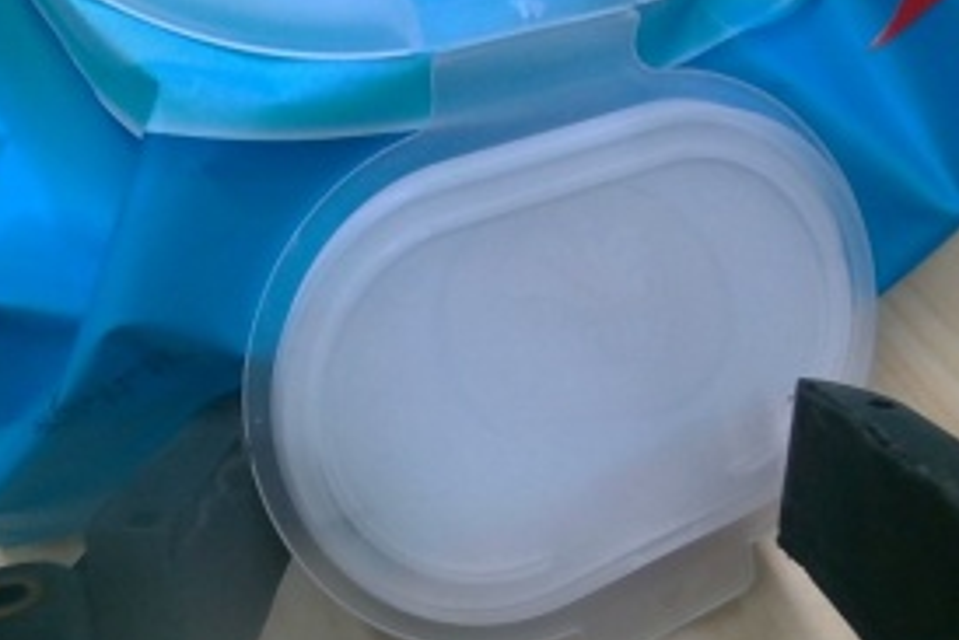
The real-world width of the lid at pixel x=547, y=330 is close to 3 inches.
